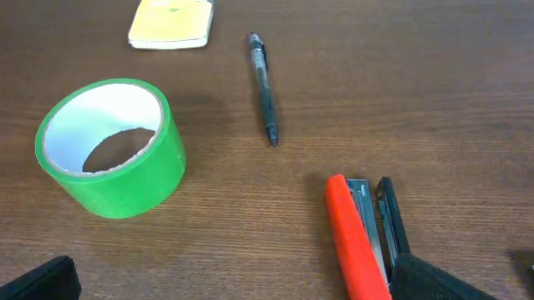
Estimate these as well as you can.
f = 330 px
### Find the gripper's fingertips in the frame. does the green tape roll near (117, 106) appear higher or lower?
higher

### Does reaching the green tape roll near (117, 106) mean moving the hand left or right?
left

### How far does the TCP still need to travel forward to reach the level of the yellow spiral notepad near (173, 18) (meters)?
0.308 meters

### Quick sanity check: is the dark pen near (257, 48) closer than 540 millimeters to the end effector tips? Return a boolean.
true

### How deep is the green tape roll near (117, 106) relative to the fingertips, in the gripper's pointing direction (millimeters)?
168 millimeters

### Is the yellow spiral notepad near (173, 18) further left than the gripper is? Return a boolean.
true

